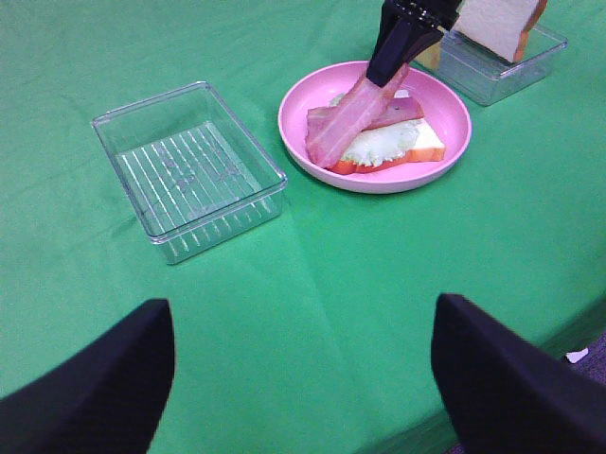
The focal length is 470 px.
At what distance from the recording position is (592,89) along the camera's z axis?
59.5 centimetres

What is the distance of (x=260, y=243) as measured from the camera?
1.455 feet

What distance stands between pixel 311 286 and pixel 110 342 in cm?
32.6

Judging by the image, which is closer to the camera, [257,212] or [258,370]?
[258,370]

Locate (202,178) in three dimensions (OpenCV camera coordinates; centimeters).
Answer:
(-10.6, -3.0, 50.2)

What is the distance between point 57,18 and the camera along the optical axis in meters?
0.737

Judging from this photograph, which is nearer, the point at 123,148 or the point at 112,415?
the point at 112,415

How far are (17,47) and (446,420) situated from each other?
0.727 meters

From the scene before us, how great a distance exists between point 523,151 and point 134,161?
0.430 meters

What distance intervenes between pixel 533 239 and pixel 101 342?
43.5 cm

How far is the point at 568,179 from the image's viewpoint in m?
0.495

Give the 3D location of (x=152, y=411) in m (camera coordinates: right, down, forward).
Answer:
(-0.033, 0.046, 0.105)

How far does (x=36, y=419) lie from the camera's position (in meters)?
0.068

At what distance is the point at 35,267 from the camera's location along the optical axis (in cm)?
43.0

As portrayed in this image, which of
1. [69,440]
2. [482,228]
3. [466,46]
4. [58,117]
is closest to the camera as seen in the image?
[69,440]

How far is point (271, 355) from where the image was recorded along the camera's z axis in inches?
14.62

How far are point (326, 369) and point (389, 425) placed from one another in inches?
2.34

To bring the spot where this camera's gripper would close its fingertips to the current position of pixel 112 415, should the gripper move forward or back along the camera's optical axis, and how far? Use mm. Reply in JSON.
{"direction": "back", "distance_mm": 36}

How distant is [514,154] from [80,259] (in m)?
0.459

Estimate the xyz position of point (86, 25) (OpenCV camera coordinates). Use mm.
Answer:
(-328, -278, 722)

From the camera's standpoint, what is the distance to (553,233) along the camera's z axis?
44.8 cm

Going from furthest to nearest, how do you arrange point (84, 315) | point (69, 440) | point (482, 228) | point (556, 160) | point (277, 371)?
point (556, 160)
point (482, 228)
point (84, 315)
point (277, 371)
point (69, 440)

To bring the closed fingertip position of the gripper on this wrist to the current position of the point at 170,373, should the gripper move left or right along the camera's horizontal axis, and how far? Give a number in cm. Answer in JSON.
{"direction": "left", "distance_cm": 3.2}

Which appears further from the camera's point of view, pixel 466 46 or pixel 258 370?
pixel 466 46

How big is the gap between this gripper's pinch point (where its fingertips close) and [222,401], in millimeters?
261

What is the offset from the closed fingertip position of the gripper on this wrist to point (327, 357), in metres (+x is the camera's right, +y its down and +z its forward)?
(0.021, 0.087, 0.249)

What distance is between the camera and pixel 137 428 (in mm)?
96
